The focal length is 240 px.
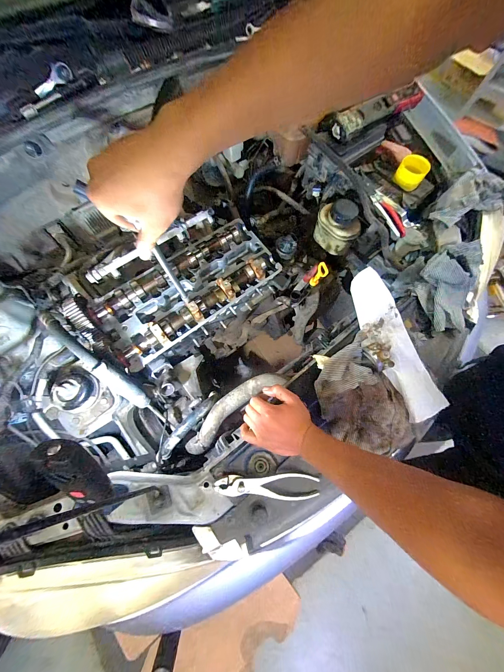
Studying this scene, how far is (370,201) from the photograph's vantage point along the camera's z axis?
625mm

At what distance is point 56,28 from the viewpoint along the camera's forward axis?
1.583ft

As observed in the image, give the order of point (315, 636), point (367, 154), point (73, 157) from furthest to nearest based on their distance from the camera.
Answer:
1. point (315, 636)
2. point (367, 154)
3. point (73, 157)

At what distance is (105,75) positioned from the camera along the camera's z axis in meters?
0.532

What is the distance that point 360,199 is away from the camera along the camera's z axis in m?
0.630

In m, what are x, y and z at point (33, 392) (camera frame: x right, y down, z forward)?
(-0.527, 0.135, 0.589)

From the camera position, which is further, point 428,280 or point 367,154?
point 367,154

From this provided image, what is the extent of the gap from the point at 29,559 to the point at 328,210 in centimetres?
88.5

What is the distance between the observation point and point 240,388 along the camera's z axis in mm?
563

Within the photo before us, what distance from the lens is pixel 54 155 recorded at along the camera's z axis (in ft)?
1.848

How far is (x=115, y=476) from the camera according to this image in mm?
431

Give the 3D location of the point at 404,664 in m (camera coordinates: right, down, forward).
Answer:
(0.647, 1.394, 1.039)

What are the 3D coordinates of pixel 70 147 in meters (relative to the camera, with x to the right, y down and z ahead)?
(-0.429, -0.443, 0.577)

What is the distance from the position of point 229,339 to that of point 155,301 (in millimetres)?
359

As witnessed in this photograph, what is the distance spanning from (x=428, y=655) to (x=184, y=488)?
5.012 ft

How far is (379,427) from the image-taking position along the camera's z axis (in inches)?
18.70

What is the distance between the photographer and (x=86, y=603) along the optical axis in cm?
36.7

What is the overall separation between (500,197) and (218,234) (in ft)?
2.362

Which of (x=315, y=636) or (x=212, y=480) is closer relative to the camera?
(x=212, y=480)

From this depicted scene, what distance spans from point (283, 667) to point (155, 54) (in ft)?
6.869

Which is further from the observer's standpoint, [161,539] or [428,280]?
[428,280]

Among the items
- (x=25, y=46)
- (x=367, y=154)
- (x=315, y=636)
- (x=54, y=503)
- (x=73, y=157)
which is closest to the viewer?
(x=54, y=503)

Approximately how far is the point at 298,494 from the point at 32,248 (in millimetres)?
925
